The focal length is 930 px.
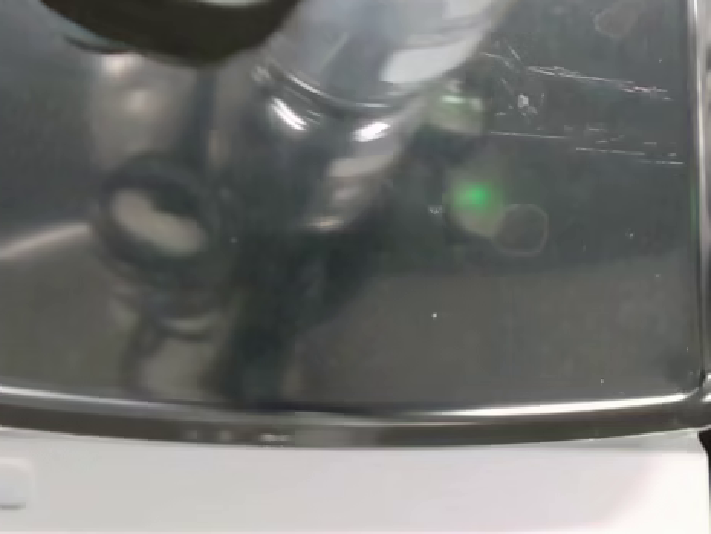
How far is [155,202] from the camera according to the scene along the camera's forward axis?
0.574 ft

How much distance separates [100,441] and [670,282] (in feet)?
0.384

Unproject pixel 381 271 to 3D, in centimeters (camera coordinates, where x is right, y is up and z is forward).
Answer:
(0.5, -0.1, 18.1)

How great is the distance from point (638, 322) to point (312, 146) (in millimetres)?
75

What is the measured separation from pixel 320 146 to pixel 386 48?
2.4 cm

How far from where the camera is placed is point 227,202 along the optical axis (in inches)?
7.00

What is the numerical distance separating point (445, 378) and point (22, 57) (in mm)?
99

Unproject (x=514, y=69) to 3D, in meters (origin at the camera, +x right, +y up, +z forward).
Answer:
(0.033, 0.042, 0.194)

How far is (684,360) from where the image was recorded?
186 millimetres

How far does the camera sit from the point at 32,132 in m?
0.173

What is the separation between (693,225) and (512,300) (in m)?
0.043

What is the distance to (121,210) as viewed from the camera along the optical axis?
17.4 centimetres

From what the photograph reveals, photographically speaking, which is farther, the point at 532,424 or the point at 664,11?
the point at 664,11

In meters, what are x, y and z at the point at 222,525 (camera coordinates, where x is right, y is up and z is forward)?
(-0.025, -0.050, 0.182)

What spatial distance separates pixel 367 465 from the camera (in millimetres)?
187

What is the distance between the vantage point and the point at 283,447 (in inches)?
6.65

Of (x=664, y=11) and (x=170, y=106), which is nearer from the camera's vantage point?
(x=170, y=106)

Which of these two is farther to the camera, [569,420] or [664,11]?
[664,11]

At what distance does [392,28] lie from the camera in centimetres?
18.7

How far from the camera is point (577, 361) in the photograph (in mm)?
184

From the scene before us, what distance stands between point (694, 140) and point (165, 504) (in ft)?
0.430
